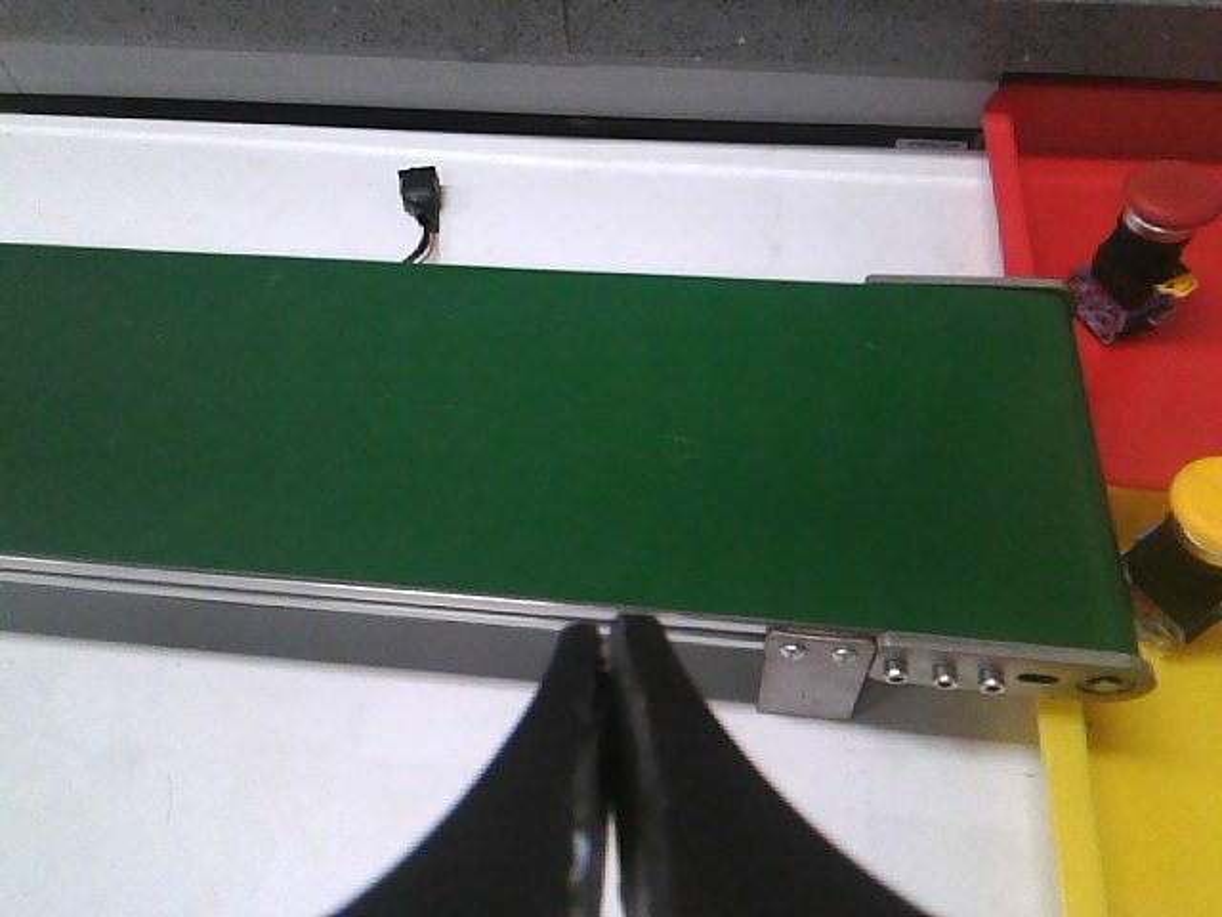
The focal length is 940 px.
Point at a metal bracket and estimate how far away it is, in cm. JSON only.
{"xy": [816, 669], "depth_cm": 30.8}
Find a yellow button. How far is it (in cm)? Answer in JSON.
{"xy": [1198, 482], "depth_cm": 30.5}
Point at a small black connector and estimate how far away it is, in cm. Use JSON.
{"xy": [417, 182], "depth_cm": 51.4}
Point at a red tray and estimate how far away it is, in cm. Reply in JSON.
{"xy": [1066, 142], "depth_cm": 50.0}
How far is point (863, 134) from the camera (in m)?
0.529
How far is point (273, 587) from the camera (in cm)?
32.0
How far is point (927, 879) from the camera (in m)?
0.311
